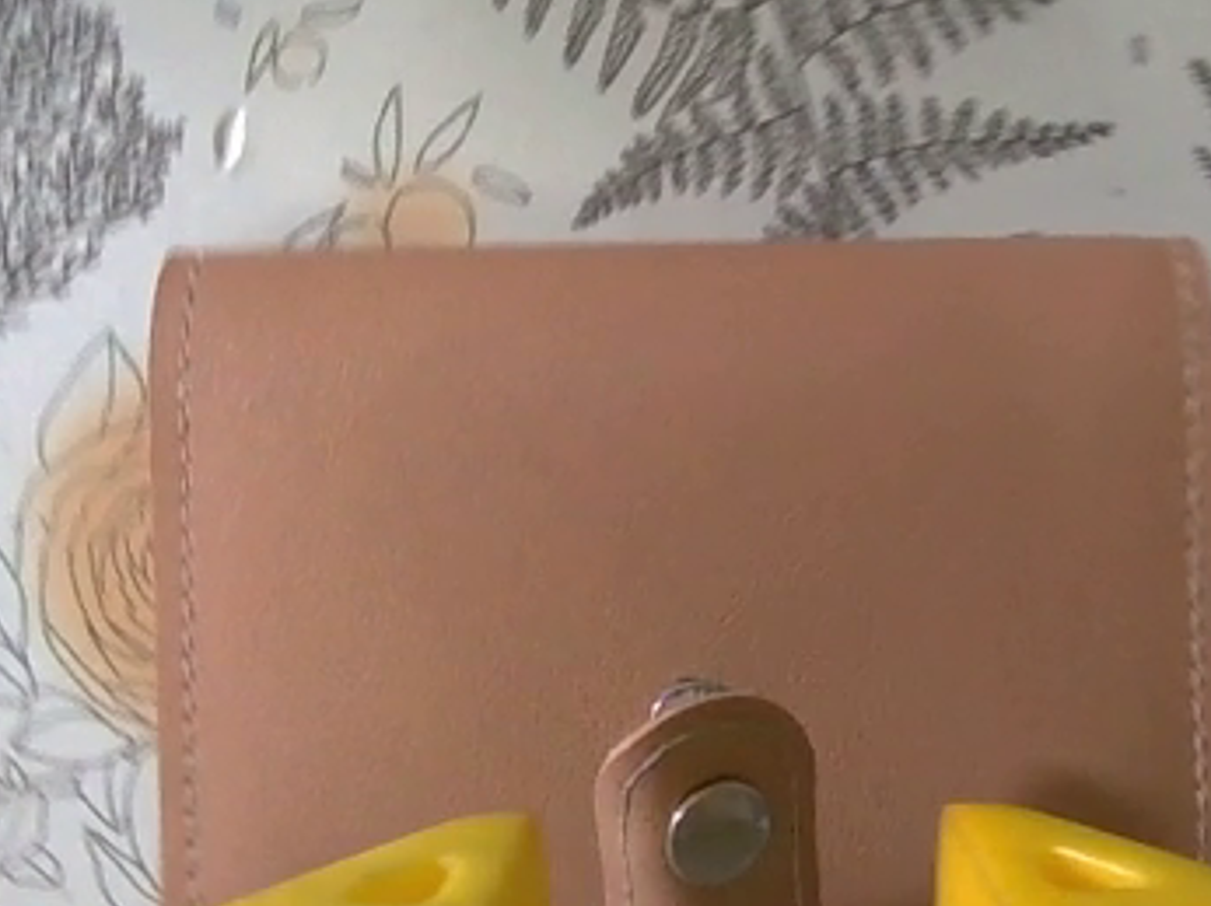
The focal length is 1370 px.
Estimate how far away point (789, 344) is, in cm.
13.3
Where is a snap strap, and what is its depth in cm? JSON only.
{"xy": [708, 865], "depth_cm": 11.8}
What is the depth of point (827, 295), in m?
0.14
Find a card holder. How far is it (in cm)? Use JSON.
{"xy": [687, 536], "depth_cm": 13.0}
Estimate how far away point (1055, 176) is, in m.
0.16
